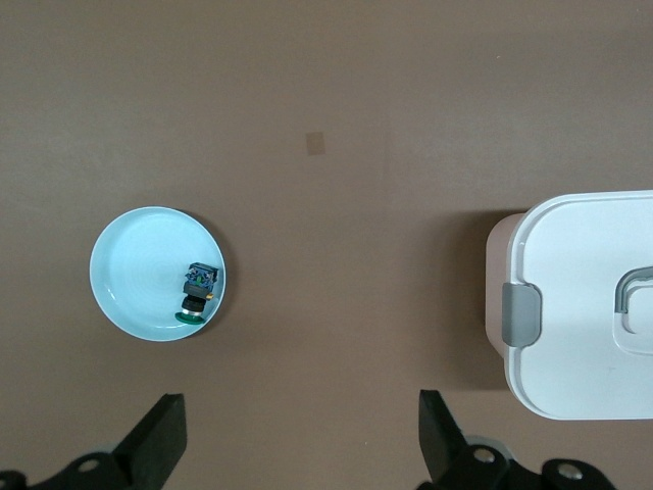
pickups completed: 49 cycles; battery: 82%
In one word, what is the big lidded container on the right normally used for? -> Storage
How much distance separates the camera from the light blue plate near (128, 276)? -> 54.7 cm
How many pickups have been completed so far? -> 49 cycles of pickups have been completed.
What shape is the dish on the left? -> The dish is round.
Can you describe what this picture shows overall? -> A camera looks down on a plain brown surface, with a pale blue dish on the left holding a small dark object with a green base. A white lidded container with grey fittings sits on the right, partly cut off by the frame. Two black gripper fingers reach in from the bottom edge.
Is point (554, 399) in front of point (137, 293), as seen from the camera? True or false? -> true
